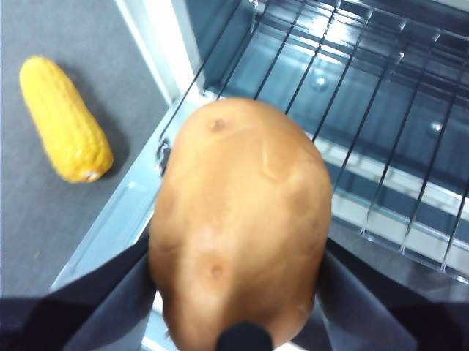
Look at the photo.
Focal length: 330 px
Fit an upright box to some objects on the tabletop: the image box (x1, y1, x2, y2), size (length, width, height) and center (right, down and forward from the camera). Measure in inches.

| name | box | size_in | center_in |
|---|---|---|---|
| yellow corn cob | [20, 56, 114, 183] | [5.1, 1.8, 1.5] | [-5.8, -1.9, 11.6] |

